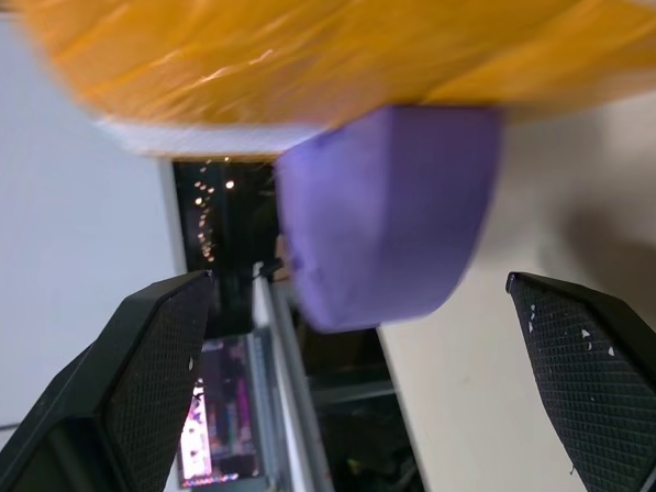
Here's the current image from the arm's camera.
Operator: How far away from the viewer does point [151, 436] sit? Answer in a sentence.
Robot: From where the picture was taken, point [151, 436] is about 0.068 m away.
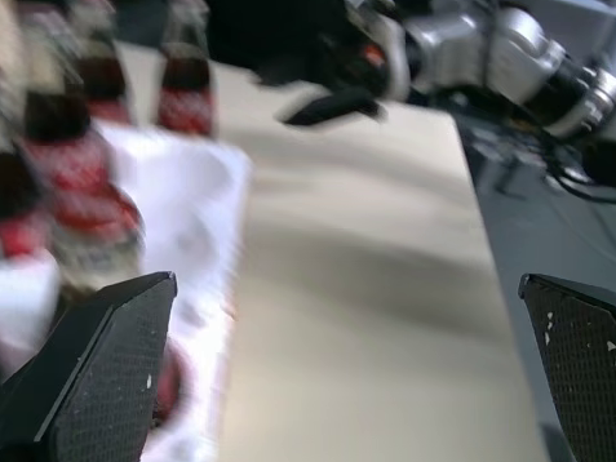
Operator: How far away from the viewer does point [595, 84] sit? Answer in a sentence.
Robot: From where the picture was taken, point [595, 84] is about 0.434 m away.
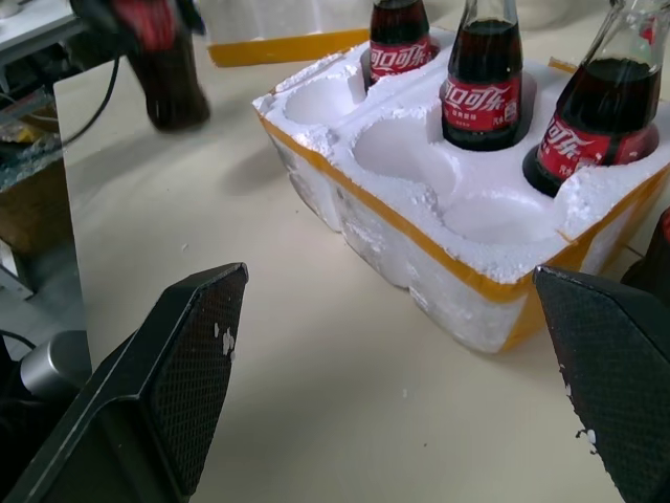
Operator: How far away from the viewer does point [149, 237] sit? Answer in a sentence.
Robot: From where the picture was taken, point [149, 237] is about 0.410 m away.
